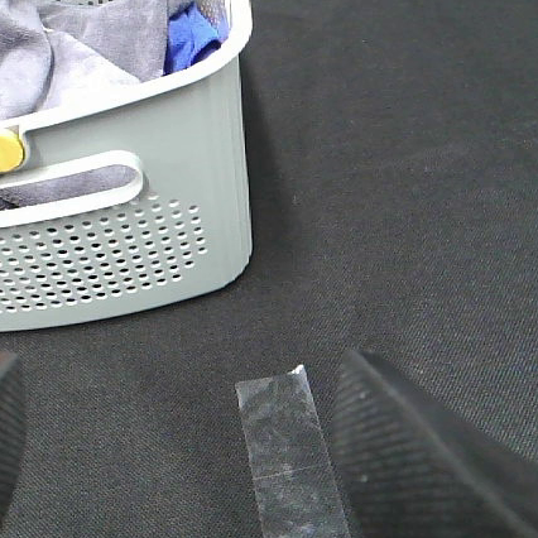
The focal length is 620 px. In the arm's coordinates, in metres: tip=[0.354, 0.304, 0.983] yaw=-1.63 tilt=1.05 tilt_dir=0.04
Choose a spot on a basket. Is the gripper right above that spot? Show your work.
Basket: at (91, 260)
Going straight down, the gripper lands: below the picture
Error right in the picture ≈ -0.082 m
Error up in the picture ≈ 0.179 m
Picture right, in the arm's axes = (cos(yaw), sin(yaw)) = (cos(-1.63), sin(-1.63)) = (-0.059, -0.998)
Picture up, in the arm's axes = (-sin(yaw), cos(yaw)) = (0.998, -0.059)
Move = error right * picture right + error up * picture up = -0.082 * (-0.059, -0.998) + 0.179 * (0.998, -0.059) = (0.183, 0.071) m
Target = tip + move = (0.354, 0.304) + (0.183, 0.071) = (0.537, 0.375) m
Length of the move = sqrt(0.183^2 + 0.071^2) = 0.196 m
Lined up (within 0.02 m)? 0.196 >= 0.02, so no
